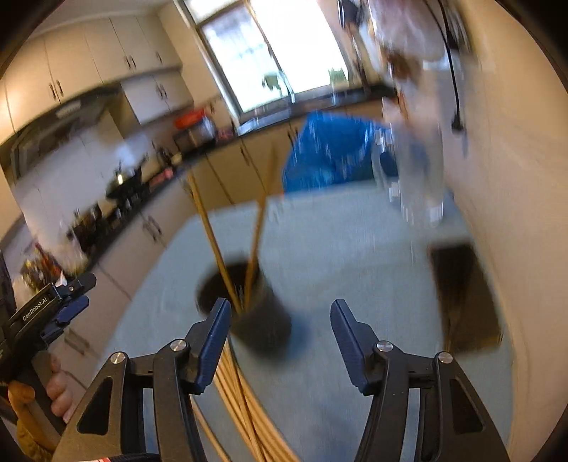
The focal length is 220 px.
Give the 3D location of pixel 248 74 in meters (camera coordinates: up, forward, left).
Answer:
(1.585, 1.550, 0.299)

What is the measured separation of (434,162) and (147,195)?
137.9 centimetres

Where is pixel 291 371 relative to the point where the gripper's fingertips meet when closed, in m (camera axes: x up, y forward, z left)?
(-0.112, 0.096, -0.012)

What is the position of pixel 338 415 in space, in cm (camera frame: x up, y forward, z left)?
(-17.4, 16.7, -5.9)

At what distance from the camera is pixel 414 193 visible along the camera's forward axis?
291 millimetres

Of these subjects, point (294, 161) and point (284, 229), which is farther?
point (294, 161)

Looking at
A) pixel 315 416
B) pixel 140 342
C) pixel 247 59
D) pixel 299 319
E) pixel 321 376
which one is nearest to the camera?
pixel 315 416

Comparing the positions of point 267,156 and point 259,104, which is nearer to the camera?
point 267,156

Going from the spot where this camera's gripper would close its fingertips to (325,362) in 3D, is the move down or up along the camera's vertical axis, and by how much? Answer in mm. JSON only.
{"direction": "down", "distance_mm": 97}

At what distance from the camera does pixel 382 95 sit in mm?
971

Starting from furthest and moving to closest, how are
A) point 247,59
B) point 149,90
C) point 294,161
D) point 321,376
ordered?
point 247,59 → point 149,90 → point 294,161 → point 321,376

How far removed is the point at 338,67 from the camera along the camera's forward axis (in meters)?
1.29

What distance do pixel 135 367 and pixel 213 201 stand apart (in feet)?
5.47

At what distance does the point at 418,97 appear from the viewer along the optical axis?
1.865ft

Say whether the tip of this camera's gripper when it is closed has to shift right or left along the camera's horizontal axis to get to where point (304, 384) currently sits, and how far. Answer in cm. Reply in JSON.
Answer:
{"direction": "right", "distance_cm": 2.6}

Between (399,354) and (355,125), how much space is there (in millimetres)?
721

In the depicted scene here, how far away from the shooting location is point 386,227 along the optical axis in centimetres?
33.6

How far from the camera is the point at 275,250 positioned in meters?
0.40

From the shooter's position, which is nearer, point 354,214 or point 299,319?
point 299,319

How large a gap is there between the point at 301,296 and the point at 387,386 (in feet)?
0.82

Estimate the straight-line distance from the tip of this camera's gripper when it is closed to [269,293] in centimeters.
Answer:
8.1

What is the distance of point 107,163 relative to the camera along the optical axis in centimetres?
121.5

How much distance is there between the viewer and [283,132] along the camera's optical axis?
1.28m

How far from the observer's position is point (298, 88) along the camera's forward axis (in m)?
1.54

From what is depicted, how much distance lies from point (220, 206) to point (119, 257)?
3.092ft

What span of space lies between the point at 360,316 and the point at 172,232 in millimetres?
1275

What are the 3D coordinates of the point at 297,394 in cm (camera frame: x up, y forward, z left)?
(-16.6, 20.1, -1.9)
